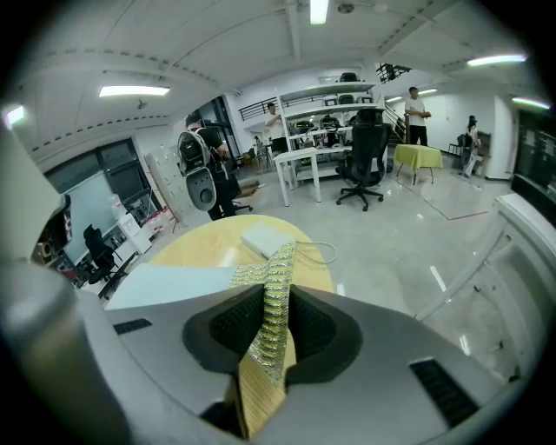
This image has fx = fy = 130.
Query: The point at column 175, row 210 is how far from the camera? [metres]
Result: 2.81 meters.
Query: Say the depth of the point at column 350, row 193. [metres]
Result: 1.70 meters.
Query: please estimate depth for the point at column 381, row 184
[metres]
Result: 1.97 meters.
Query: 0.64 meters — is the point at column 388, row 224 closer than that to the camera?
Result: Nope.
Query: is the point at column 230, row 222 behind the point at column 296, row 179 depth-wise
Result: Nope.
